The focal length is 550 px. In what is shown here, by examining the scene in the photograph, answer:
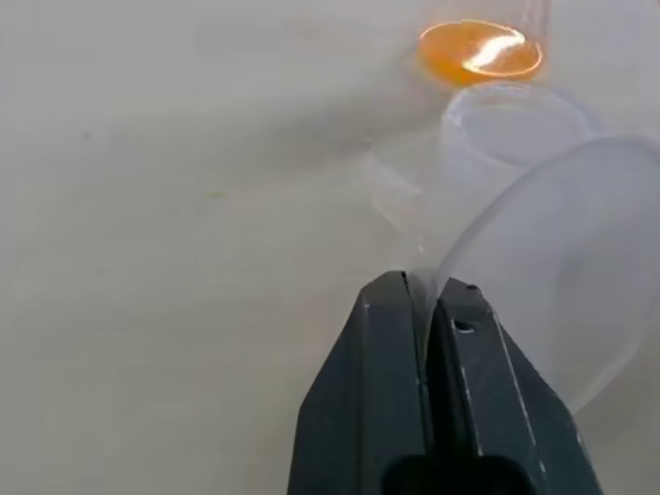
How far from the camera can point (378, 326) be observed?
74 mm

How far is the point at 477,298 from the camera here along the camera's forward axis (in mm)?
81

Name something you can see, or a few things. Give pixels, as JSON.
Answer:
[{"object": "funnel", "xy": [572, 253]}]

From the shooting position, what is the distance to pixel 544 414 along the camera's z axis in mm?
62

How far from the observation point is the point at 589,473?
58 millimetres

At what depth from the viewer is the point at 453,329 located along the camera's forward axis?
73mm

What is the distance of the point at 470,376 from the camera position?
6.5 centimetres
